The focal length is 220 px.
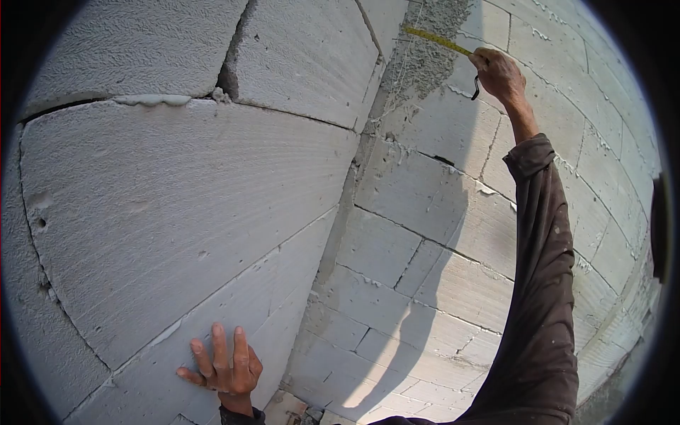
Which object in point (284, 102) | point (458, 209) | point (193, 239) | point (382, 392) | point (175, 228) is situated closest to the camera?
point (175, 228)

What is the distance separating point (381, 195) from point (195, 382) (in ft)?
1.876

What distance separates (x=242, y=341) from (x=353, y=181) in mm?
471

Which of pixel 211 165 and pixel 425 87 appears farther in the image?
pixel 425 87

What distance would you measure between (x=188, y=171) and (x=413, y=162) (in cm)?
50.3

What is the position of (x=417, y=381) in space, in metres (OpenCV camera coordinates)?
(0.392, 0.728, 0.796)

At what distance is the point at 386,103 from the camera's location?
0.478 meters

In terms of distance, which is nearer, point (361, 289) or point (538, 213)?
point (538, 213)

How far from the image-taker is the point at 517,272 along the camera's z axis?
24.0cm

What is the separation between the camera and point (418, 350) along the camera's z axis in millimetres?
721

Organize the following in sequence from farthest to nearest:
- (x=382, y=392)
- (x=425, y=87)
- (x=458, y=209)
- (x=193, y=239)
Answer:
(x=382, y=392), (x=458, y=209), (x=425, y=87), (x=193, y=239)

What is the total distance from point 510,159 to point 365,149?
0.363 metres

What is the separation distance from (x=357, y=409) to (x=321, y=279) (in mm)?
1086

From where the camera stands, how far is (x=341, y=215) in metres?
0.632

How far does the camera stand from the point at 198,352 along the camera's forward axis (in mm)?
190

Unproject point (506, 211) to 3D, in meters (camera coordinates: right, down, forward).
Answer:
(0.465, -0.047, 0.454)

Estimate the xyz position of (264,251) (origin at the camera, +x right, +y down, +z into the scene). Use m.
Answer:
(-0.102, 0.033, 0.301)

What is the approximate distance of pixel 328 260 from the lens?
0.714 meters

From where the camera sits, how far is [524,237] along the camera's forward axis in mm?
231

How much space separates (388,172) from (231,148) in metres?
0.452

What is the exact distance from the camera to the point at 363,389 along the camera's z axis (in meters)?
0.942

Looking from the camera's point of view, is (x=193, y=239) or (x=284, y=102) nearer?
(x=193, y=239)

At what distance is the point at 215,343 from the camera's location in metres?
0.216
